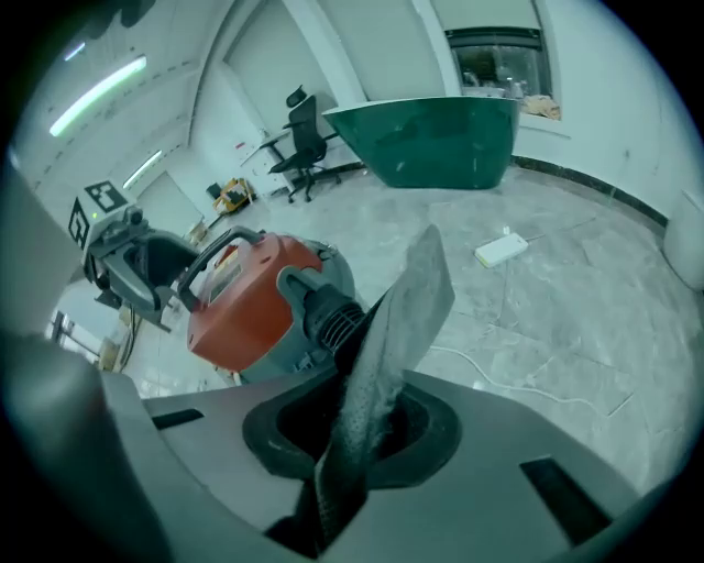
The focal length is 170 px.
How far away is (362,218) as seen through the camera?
3.252 feet

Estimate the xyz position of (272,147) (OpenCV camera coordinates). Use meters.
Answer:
(-0.969, -1.576, 1.498)

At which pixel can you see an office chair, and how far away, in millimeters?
[303,139], 1409 millimeters

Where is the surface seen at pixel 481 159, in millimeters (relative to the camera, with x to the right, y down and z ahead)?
(669, -653, 631)

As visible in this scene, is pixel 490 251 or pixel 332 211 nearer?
pixel 490 251

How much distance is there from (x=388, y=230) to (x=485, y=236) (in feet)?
1.499

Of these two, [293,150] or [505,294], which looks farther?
[293,150]

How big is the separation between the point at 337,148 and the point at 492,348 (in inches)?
88.17

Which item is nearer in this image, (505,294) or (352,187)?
(505,294)

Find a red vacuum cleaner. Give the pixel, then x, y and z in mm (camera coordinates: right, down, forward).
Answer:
(237,319), at (-114, 35, 138)

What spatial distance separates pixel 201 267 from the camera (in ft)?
0.552

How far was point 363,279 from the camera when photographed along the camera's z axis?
686 millimetres

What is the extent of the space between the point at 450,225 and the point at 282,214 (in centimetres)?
163.9

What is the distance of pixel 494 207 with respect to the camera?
26.21 inches

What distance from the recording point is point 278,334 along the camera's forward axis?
161mm

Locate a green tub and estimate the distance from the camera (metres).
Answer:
(440, 139), 0.641 metres

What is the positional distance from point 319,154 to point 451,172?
138.3 cm

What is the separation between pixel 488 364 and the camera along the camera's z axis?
34.6cm

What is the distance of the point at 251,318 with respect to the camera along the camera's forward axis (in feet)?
0.475

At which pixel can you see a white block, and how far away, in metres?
(502, 251), 0.497 metres

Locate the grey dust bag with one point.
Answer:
(400, 309)

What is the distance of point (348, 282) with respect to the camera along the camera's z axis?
0.284 metres
